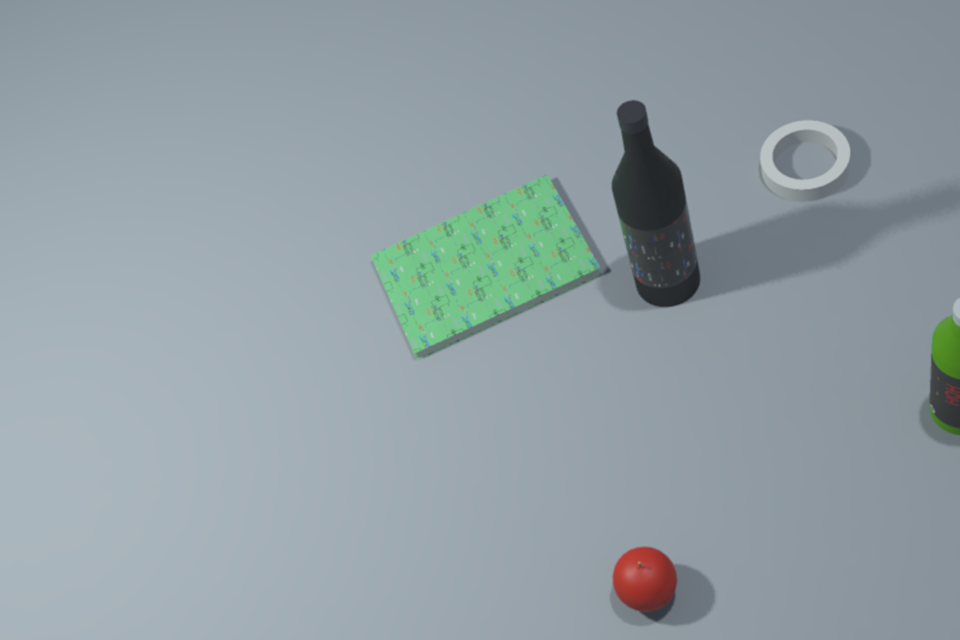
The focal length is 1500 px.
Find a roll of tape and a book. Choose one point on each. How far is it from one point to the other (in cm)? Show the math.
Roll of tape: pixel (804, 135), depth ~ 180.1 cm
Book: pixel (484, 266), depth ~ 180.0 cm
Gap in the image plane ~ 41.6 cm
Depth gap = 180.1 - 180.0 = 0.1 cm
Straight-line distance = sqrt(gap in the image plane**2 + depth gap**2) = sqrt(41.6**2 + 0.1**2) = 41.6 cm
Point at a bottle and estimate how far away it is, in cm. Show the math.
Position in the image: (653, 214)
Opposite edges: (617, 210), (685, 196)
Apparent size = sqrt((685 - 617)**2 + (210 - 196)**2) = 69 px
Physical size ~ 7.4 cm
Depth = focal length * physical size / apparent size = 1500 * 7.4 / 69 = 160.9 cm
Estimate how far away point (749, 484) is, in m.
1.582
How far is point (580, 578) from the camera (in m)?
1.567
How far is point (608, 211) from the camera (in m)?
1.822
